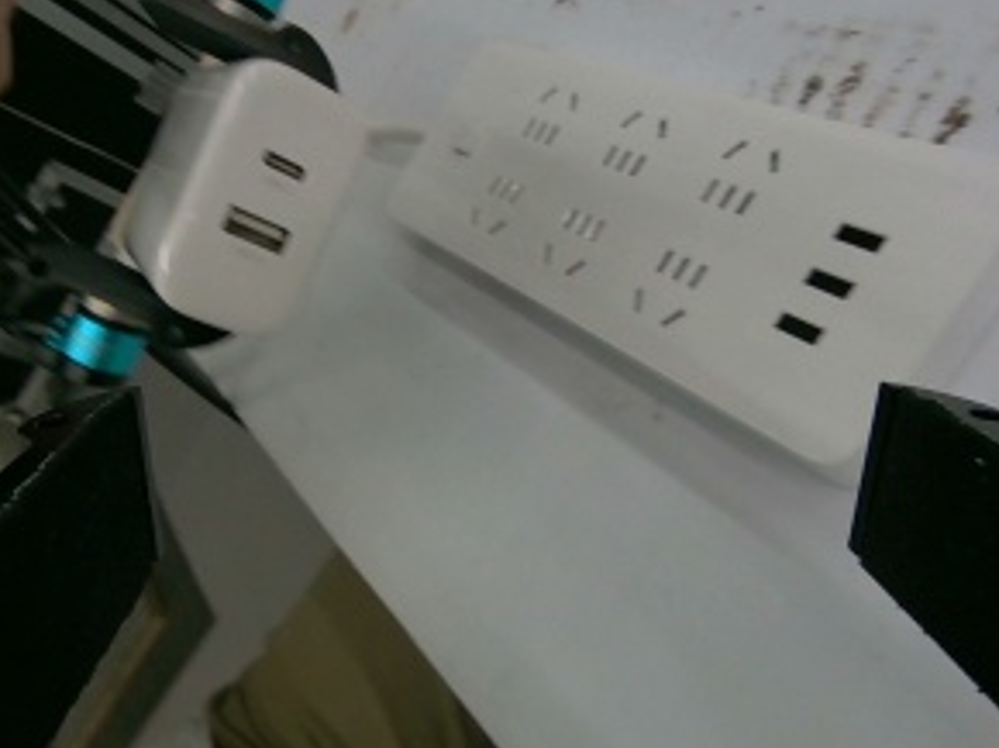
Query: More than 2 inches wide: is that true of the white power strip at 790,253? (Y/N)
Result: Y
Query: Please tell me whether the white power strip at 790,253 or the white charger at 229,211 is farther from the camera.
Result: white power strip
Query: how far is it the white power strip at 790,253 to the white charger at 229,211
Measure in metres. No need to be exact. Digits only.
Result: 0.16
